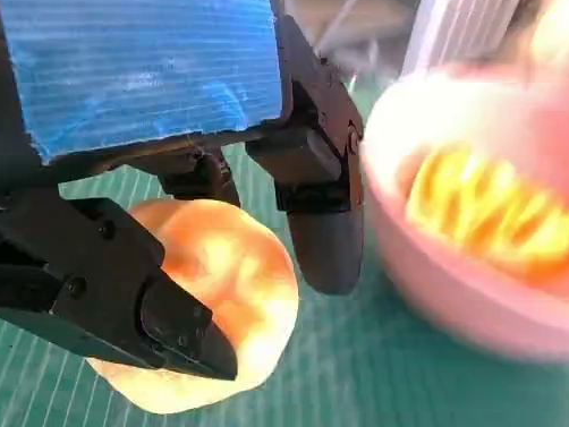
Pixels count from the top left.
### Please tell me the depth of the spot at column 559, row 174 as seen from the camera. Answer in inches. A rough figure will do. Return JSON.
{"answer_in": 12}

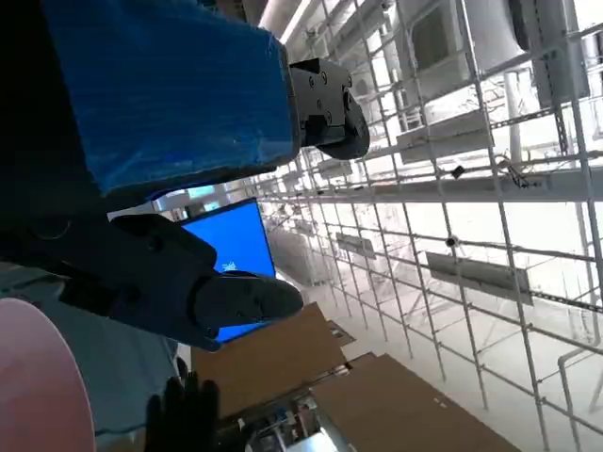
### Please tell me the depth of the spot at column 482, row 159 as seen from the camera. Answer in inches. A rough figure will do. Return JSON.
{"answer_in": 114}

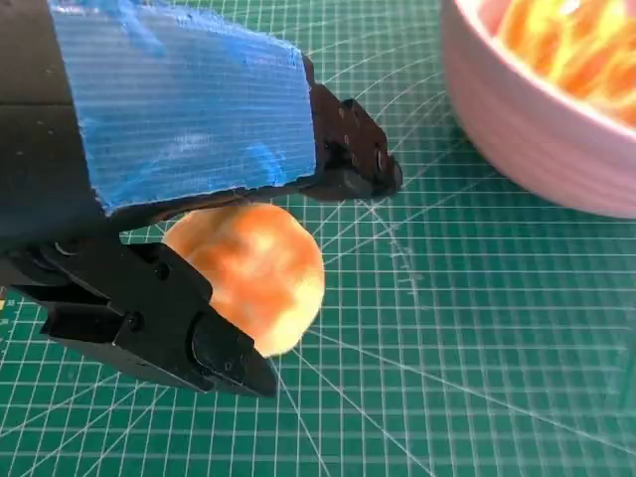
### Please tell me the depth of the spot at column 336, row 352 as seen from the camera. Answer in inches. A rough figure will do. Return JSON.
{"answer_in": 7}

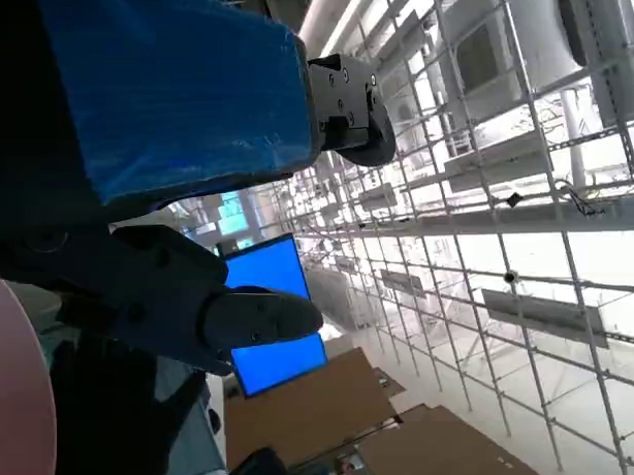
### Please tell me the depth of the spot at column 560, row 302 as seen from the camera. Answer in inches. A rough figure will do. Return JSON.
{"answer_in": 120}

